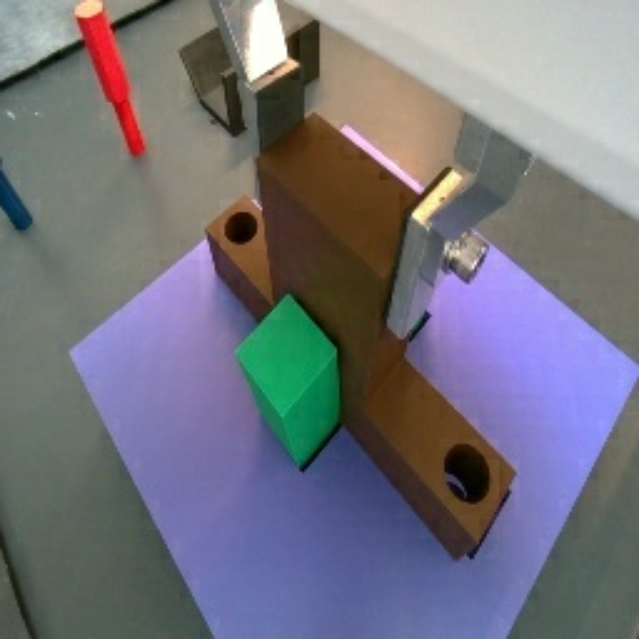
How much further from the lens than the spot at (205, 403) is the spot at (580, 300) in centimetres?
9 cm

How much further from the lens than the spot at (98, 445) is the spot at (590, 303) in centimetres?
4 cm

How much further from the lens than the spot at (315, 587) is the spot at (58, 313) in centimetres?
13 cm

